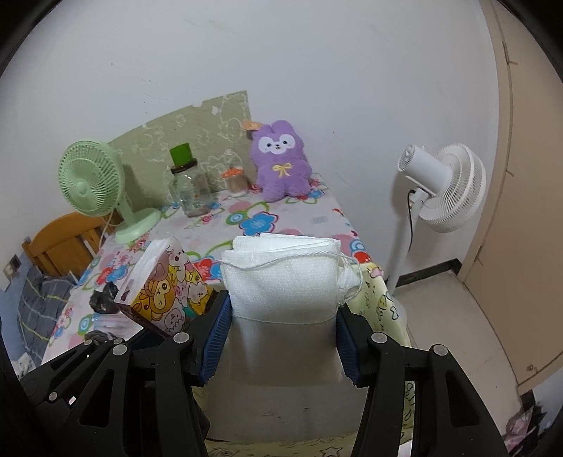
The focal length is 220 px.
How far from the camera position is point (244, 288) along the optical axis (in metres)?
0.102

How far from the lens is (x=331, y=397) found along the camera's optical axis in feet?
0.539

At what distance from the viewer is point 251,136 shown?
0.563 metres

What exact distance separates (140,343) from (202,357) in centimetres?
6.6

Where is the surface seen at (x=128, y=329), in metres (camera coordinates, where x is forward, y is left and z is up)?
(0.273, 0.252, -0.147)

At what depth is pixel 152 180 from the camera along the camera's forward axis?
1.966 feet

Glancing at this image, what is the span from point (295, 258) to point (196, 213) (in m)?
0.493

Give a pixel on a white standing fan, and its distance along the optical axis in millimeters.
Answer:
[443, 186], 473 millimeters

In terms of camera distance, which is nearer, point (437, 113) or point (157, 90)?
point (157, 90)

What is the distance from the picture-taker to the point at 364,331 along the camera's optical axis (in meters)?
0.081

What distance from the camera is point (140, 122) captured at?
48.1cm

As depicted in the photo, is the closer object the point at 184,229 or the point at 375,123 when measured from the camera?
the point at 184,229

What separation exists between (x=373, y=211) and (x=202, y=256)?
0.620 m

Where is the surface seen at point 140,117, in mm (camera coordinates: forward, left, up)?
(473, 418, 370)

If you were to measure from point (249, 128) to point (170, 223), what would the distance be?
336 millimetres

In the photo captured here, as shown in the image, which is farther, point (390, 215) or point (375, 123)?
point (390, 215)

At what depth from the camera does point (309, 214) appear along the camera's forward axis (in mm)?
452

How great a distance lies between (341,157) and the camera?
620mm
